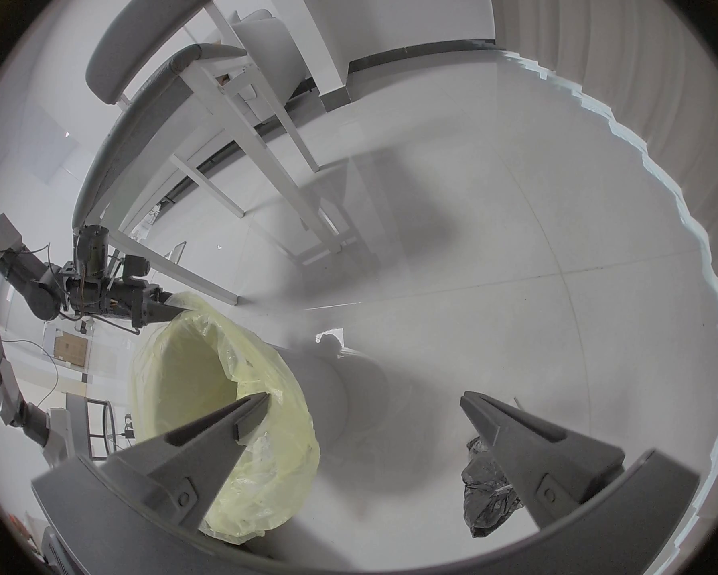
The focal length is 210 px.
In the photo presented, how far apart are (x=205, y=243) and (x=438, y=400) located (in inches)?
39.16

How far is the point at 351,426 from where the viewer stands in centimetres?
32.6

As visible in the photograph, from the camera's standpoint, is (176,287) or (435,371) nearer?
(435,371)

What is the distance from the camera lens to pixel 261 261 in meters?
0.571

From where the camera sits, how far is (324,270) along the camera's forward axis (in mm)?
474

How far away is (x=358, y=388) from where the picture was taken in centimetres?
34.9

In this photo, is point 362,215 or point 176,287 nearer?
point 362,215

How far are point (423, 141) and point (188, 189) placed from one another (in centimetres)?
176.0

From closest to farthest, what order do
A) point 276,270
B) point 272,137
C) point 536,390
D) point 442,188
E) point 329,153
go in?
point 536,390, point 442,188, point 276,270, point 329,153, point 272,137

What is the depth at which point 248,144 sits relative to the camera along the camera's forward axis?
23.1cm

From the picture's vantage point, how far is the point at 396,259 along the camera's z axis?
42.2cm

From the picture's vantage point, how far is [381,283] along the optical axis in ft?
1.354

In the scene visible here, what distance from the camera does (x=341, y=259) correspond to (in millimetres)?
469

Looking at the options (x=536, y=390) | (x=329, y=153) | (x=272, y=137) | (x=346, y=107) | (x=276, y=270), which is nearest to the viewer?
(x=536, y=390)

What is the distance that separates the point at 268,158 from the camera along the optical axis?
257 mm

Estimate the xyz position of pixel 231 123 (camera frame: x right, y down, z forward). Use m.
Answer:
(-0.162, -0.209, 0.197)

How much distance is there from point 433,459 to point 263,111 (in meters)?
1.393

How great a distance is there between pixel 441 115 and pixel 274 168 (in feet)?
2.213

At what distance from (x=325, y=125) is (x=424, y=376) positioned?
104.3 cm

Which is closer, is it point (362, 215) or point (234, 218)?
point (362, 215)

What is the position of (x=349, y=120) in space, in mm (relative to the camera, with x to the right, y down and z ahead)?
(-45, -719, 754)

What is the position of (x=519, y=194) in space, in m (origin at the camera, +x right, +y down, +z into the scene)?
(0.365, -0.215, 0.376)

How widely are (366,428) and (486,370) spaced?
227 mm
